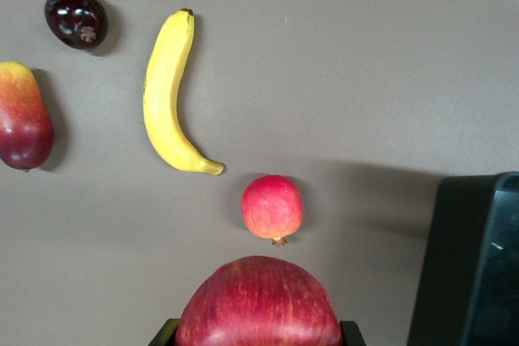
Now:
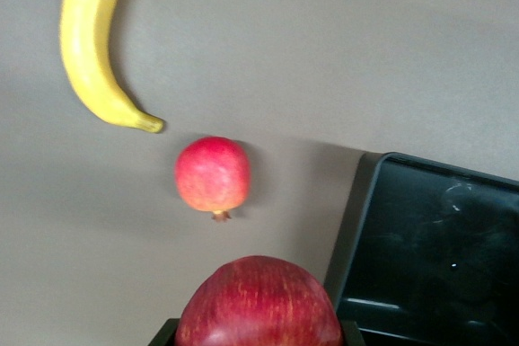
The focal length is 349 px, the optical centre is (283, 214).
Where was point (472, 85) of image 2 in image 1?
[482, 115]
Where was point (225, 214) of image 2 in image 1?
[284, 239]
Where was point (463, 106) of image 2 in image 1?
[476, 132]
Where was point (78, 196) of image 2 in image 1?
[151, 234]
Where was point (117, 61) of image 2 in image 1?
[183, 119]
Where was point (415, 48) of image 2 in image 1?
[431, 88]
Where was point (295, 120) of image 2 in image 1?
[335, 156]
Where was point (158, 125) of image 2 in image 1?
[220, 168]
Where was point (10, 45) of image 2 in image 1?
[96, 114]
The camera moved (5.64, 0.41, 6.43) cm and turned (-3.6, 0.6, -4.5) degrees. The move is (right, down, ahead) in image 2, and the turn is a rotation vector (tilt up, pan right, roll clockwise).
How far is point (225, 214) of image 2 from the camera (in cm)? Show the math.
Match in image 1: (284, 239)
Lens distortion: small
Without the rotation = (284, 239) rotated by (3.6, -0.6, 4.5) degrees = (279, 217)
Parallax in x = 279 − 225 = 54 px
Pixels from centre = 279 − 283 = -4 px
Depth = (focal length × move right − pixels from centre × move ahead) ÷ parallax = (349 × 5.64 − (-4) × 6.43) ÷ 54 = (1968.36 − (-25.72)) ÷ 54 = 1994.08 ÷ 54 = 36.9 cm
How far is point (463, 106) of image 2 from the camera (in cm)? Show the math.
Match in image 1: (476, 132)
Lens distortion: small
Without the rotation = (476, 132) rotated by (3.6, -0.6, 4.5) degrees = (481, 125)
Parallax in y = 125 − 106 = 19 px
Pixels from centre = 125 − 214 = -89 px
Depth = (focal length × move down − pixels from centre × move ahead) ÷ parallax = (349 × 0.41 − (-89) × 6.43) ÷ 19 = (143.09 − (-572.27)) ÷ 19 = 715.36 ÷ 19 = 37.7 cm
